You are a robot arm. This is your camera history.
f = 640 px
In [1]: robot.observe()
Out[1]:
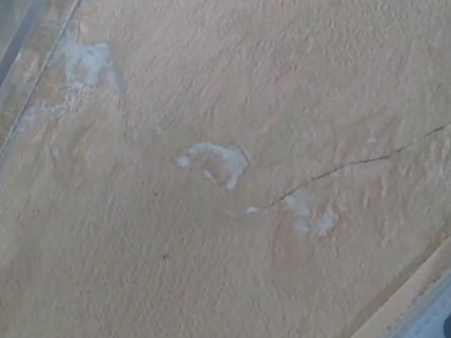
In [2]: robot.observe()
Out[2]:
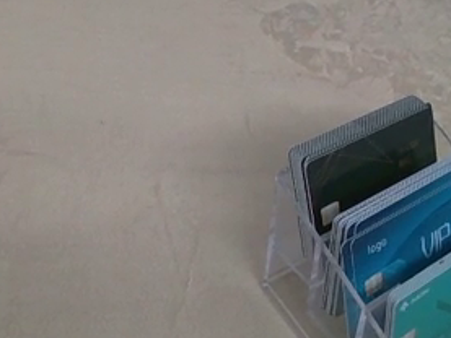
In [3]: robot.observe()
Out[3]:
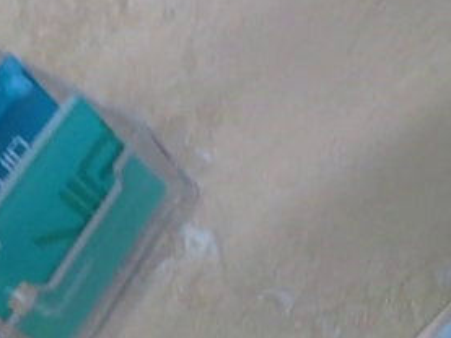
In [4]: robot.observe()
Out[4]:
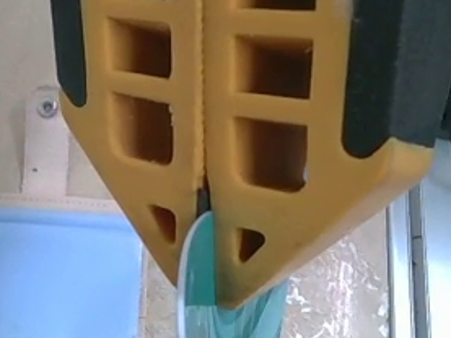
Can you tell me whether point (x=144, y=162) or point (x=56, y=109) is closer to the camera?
point (x=144, y=162)
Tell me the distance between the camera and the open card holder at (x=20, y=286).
28.6 centimetres
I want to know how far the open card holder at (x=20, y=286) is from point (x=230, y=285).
21.6 centimetres
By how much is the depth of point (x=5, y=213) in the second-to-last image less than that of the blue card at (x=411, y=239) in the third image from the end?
5.5 centimetres
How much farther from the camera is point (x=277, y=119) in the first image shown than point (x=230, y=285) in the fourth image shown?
3.6 centimetres
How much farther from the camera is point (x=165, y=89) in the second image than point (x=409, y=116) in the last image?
30.6 centimetres
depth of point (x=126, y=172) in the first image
14.1 centimetres
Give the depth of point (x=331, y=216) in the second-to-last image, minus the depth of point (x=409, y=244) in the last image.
-6.5 centimetres
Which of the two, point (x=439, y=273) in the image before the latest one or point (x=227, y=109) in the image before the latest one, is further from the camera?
point (x=227, y=109) in the image before the latest one
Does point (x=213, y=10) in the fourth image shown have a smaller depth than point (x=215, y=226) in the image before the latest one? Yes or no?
yes
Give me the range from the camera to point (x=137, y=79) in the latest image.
9.1 centimetres
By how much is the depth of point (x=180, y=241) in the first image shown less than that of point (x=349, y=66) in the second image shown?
31.1 centimetres
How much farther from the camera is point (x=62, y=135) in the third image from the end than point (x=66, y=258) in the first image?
20.7 centimetres
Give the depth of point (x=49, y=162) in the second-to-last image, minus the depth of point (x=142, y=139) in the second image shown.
-11.0 centimetres
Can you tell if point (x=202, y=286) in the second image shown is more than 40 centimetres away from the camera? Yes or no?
no
